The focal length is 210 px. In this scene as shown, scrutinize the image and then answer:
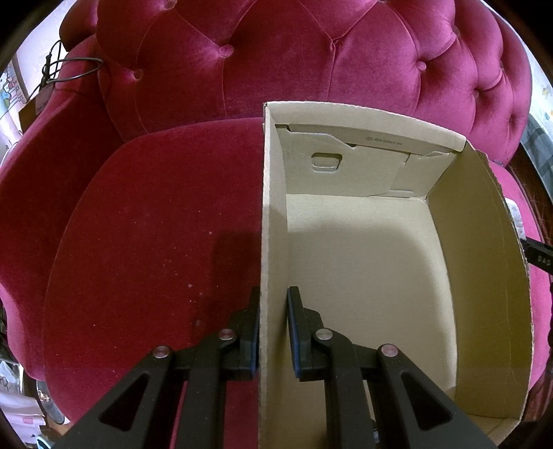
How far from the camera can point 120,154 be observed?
327 mm

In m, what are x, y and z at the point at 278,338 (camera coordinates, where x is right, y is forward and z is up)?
(0.002, 0.093, -0.047)

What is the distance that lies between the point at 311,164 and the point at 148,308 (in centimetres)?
22.3

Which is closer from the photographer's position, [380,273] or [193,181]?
[380,273]

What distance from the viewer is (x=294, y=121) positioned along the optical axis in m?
0.16

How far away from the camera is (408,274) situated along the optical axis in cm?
19.5

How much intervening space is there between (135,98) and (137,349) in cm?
44.0

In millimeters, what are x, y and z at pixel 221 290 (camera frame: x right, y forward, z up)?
(-48, 195, -49)

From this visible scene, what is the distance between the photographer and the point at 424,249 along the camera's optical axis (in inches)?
8.14

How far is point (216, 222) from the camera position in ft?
0.76

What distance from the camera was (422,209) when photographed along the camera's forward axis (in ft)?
0.76

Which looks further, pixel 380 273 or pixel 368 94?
pixel 368 94

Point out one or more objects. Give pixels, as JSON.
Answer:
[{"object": "cardboard box", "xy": [273, 242]}]

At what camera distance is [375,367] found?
0.207 feet

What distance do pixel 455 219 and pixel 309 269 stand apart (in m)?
0.19

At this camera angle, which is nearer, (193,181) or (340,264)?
(340,264)

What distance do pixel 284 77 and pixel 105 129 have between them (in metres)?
0.39

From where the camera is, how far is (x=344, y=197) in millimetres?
240
